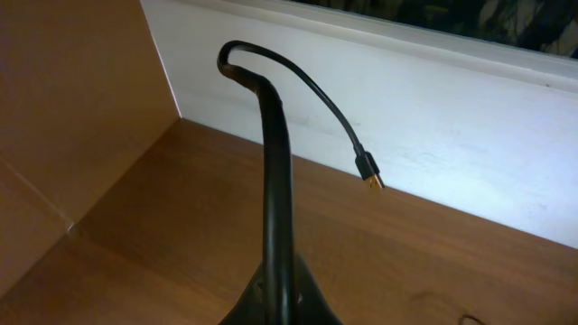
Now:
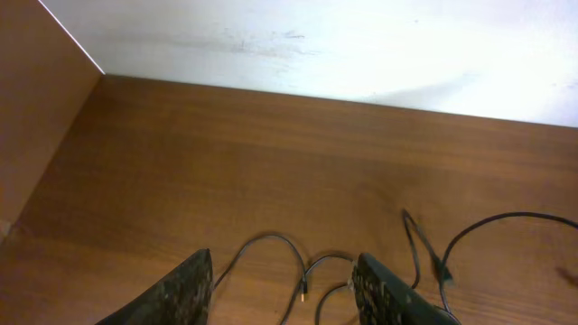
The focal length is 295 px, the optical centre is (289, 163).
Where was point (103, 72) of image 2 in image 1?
[180, 116]
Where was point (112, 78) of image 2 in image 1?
[186, 123]
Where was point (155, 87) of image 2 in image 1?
[221, 137]
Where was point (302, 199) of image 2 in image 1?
[330, 264]
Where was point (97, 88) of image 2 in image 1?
[171, 128]
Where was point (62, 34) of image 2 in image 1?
[165, 83]
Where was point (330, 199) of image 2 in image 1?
[356, 271]
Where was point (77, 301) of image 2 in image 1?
[108, 309]
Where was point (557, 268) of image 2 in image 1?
out of view
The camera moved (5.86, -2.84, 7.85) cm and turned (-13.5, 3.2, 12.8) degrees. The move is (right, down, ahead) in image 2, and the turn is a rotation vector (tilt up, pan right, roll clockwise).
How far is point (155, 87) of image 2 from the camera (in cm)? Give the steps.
Same point in image 1: (221, 137)
Lens distortion: small
Corrected for the turn = (221, 137) rotated by (13.5, -3.2, -12.8) degrees = (188, 83)
Parallax in x = 188 - 155 = 33 px
Pixels from centre = 188 - 289 = -101 px
Depth = (focal length * move right - pixels from centre * move ahead) / parallax = (295 * 5.86 - (-101) * 7.85) / 33 = (1728.7 - (-792.85)) / 33 = 2521.55 / 33 = 76.4 cm
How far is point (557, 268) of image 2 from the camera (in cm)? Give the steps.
Same point in image 1: out of view, so can't triangulate
Depth by eye ~ 52.3 cm
